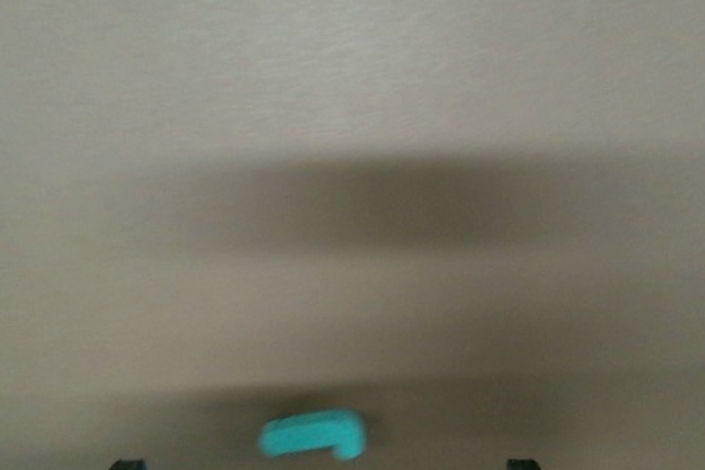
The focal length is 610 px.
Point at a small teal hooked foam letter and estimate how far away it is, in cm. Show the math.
Location: (314, 434)
Opposite edges: (260, 434), (365, 434)
Size in pixels = 365 − 260 = 105 px
Real size ≈ 3.5 cm
Depth = focal length × real size / size in pixels = 610 × 3.5 / 105 = 20.3 cm
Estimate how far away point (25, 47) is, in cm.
18.4
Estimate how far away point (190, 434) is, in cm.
21.1
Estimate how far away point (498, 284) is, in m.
0.20
